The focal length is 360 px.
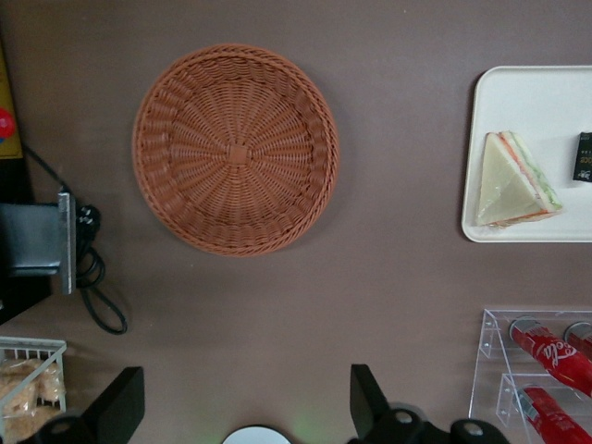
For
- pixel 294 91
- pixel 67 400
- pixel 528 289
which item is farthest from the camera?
pixel 67 400

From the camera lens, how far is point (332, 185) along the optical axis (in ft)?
1.662

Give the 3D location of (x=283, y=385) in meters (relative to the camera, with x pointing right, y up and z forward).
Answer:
(-0.027, -0.287, 0.648)

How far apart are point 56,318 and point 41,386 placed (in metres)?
0.109

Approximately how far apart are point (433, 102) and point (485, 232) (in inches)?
8.78

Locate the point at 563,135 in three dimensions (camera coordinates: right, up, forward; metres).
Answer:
(0.402, 0.138, 0.540)

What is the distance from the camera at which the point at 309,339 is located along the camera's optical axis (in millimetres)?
626

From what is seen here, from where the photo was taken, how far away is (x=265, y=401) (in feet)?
2.153

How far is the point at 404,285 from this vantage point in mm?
600

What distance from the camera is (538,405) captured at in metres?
0.556

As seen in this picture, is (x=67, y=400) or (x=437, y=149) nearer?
(x=437, y=149)

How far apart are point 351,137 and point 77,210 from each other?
17.10 inches

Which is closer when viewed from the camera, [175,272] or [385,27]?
[385,27]

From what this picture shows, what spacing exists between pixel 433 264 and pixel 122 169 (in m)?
0.522

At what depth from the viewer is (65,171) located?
0.563 m

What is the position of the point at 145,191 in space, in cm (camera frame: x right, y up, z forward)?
(-21.9, 5.1, 51.3)

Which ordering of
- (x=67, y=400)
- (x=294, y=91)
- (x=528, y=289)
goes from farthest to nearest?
(x=67, y=400), (x=528, y=289), (x=294, y=91)

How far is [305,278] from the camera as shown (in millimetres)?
600

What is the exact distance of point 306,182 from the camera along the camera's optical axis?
1.790ft

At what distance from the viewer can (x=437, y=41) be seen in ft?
1.683

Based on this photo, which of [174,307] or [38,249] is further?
[174,307]

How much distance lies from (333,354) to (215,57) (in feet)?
1.663

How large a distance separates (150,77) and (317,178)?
291mm
